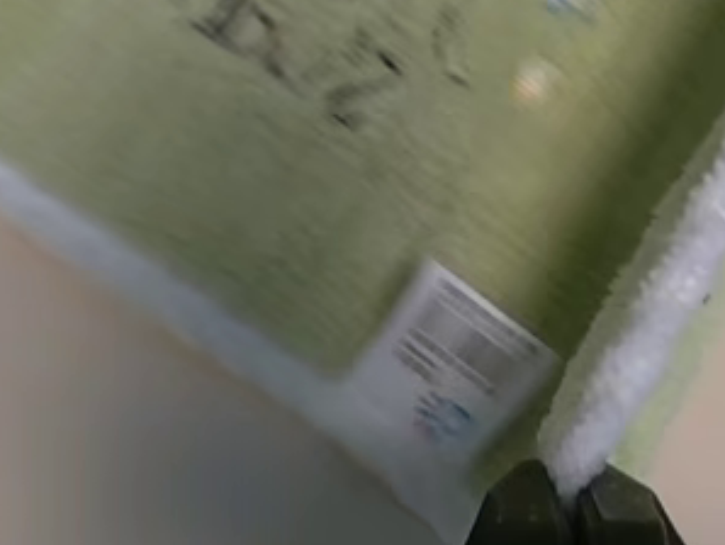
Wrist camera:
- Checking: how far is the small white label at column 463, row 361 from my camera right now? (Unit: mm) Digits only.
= 158
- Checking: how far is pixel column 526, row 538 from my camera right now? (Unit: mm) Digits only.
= 95
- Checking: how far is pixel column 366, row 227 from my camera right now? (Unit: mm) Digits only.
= 162
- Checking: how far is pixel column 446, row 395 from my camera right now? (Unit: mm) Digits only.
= 159
